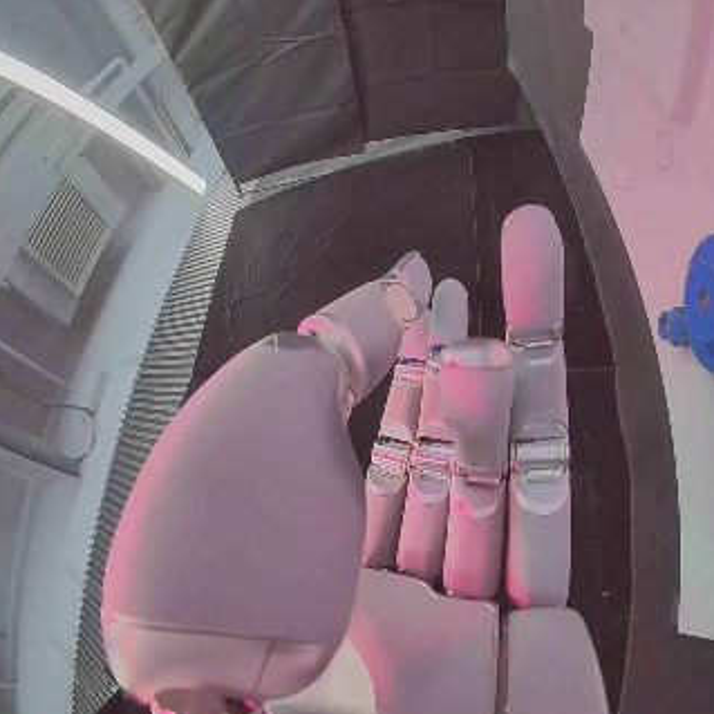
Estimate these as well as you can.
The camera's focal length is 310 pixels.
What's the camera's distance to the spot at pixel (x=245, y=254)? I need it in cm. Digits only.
117.1

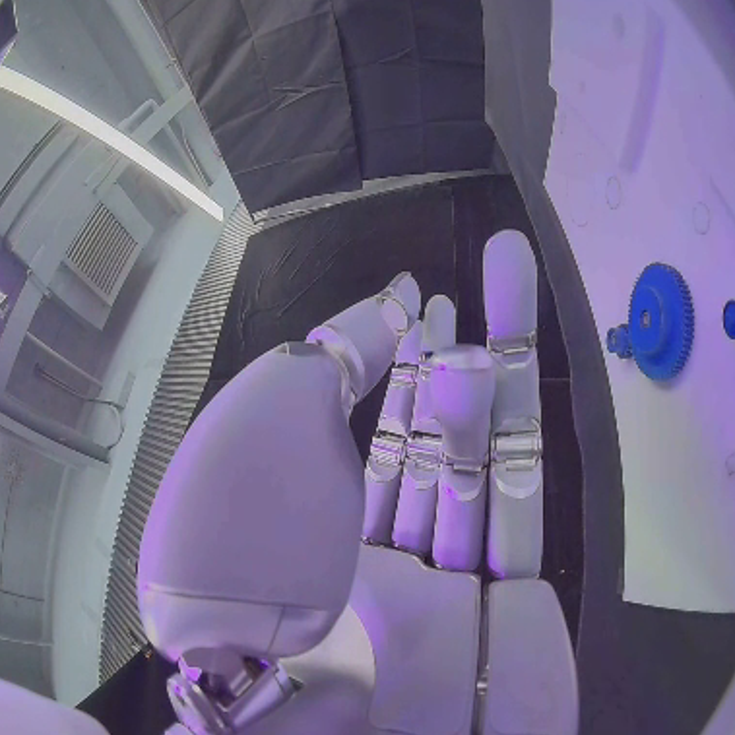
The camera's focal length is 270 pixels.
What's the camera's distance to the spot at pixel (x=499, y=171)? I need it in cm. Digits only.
113.2

